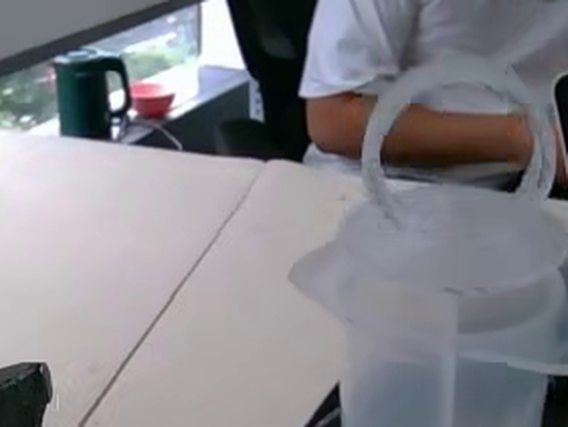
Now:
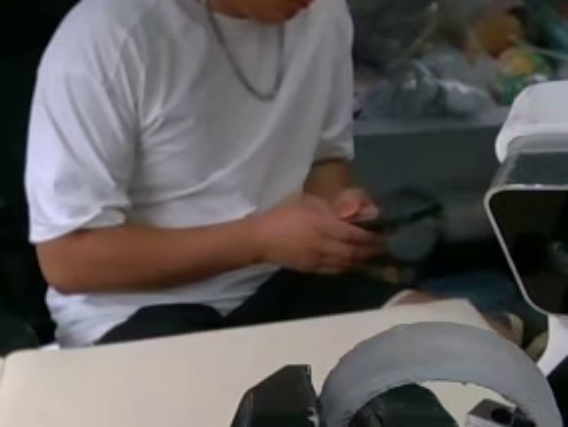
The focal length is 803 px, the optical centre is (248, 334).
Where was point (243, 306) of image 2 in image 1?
hidden
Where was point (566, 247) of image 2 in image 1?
moved
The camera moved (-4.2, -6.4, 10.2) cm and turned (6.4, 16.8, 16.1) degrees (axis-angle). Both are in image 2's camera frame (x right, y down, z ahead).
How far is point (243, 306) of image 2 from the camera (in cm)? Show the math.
Match in image 1: hidden, so can't triangulate
Depth by eye ≈ 102.8 cm
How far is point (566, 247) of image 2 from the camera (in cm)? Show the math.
Match in image 1: it moved, so can't triangulate
Depth by eye ≈ 15.6 cm
